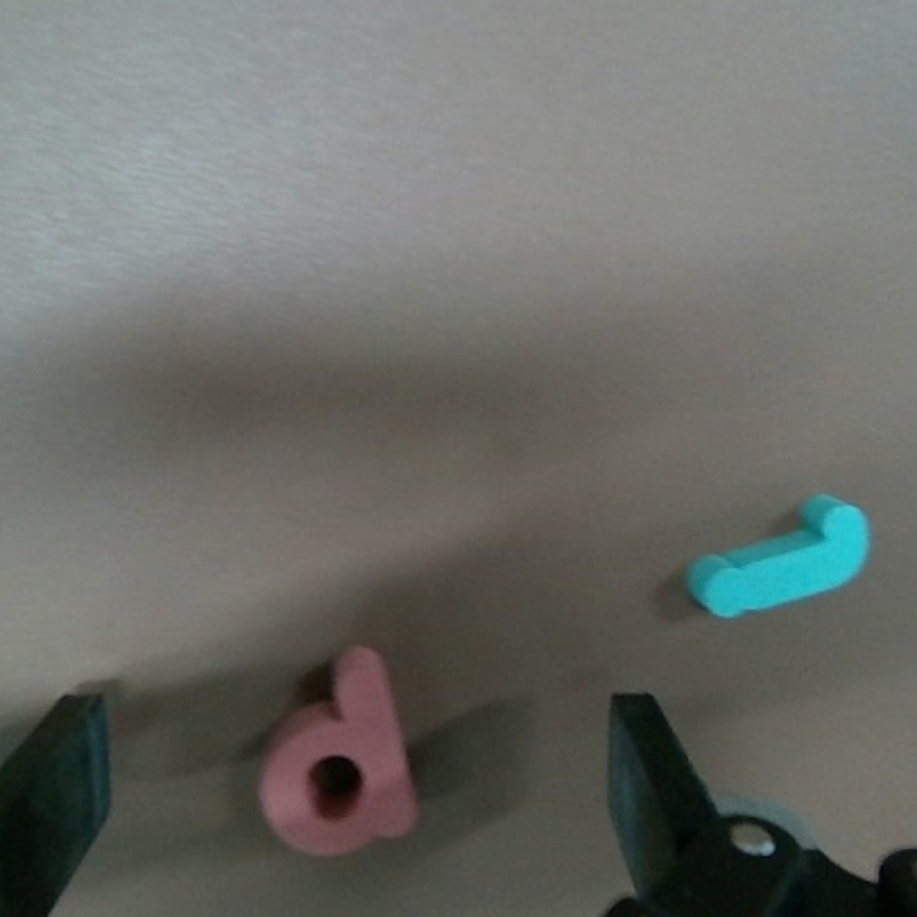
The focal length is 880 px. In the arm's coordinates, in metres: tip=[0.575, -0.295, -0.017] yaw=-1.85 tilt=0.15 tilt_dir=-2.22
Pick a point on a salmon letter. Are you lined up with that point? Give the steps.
Salmon letter: at (338, 775)
Going straight down, the gripper lands at: (359, 715)
Offset right in the picture ≈ -0.004 m
Offset up in the picture ≈ -0.008 m
Picture right, in the arm's axes = (cos(yaw), sin(yaw)) = (cos(-1.85), sin(-1.85)) = (-0.276, -0.961)
Picture up, in the arm's axes = (-sin(yaw), cos(yaw)) = (0.961, -0.276)
Move = offset right * picture right + offset up * picture up = -0.004 * (-0.276, -0.961) + (-0.008) * (0.961, -0.276) = (-0.007, 0.006) m
Target = tip + move = (0.575, -0.295) + (-0.007, 0.006) = (0.568, -0.289) m
Distance to move = sqrt((-0.007)^2 + 0.006^2) = 0.009 m
Lined up (within 0.02 m)? 0.009 < 0.02, so yes
